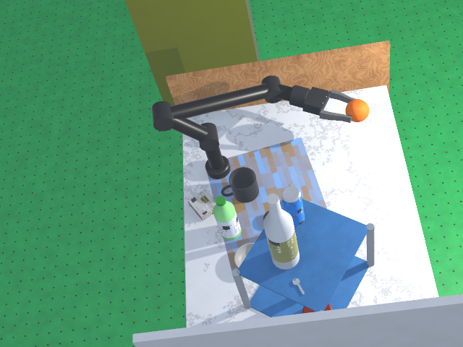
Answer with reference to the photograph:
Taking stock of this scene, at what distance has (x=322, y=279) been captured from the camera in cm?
187.1

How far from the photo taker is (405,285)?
2.059 metres

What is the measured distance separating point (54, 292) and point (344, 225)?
1.661 meters

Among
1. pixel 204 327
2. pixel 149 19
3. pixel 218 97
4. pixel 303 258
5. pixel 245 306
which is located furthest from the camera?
pixel 149 19

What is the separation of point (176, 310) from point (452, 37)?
77.58 inches

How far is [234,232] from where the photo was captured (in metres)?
2.210

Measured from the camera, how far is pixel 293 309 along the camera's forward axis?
2068mm

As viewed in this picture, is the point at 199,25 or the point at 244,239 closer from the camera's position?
the point at 244,239

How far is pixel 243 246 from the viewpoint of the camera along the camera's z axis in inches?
86.41

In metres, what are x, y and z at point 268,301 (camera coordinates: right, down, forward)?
(0.111, 0.384, 2.095)

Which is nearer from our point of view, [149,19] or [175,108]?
[175,108]

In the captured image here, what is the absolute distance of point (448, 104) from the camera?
11.004ft

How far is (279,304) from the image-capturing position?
2084 millimetres

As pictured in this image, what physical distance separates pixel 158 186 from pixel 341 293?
1486 millimetres

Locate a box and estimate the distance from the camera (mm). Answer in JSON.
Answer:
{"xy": [202, 204], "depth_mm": 2304}

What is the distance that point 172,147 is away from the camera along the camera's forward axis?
348.7 cm

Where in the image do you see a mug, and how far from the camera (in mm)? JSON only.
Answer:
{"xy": [242, 185], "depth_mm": 2352}

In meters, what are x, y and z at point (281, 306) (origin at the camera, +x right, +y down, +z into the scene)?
(0.149, 0.394, 2.081)

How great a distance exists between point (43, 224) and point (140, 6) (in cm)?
114.9
